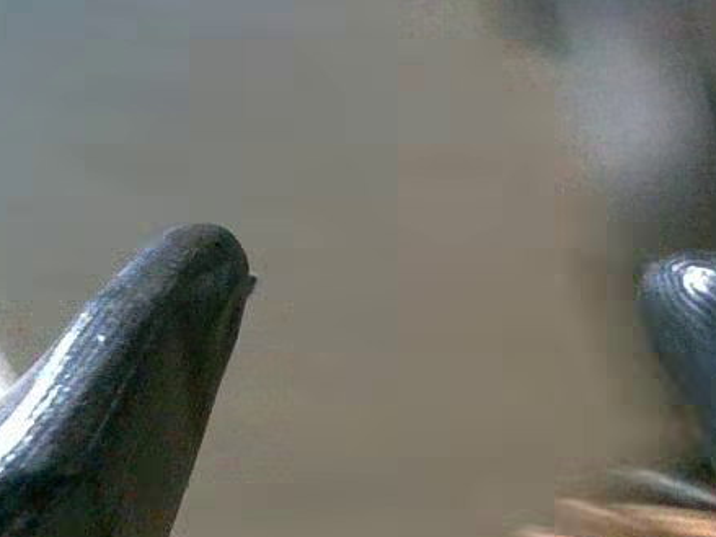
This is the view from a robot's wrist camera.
| camera range to point (175, 325) | 8 cm |
| range to point (159, 265) | 8 cm |
| point (703, 309) range from camera | 8 cm |
| viewer distance to point (82, 402) | 6 cm |
| point (108, 397) depth value | 7 cm |
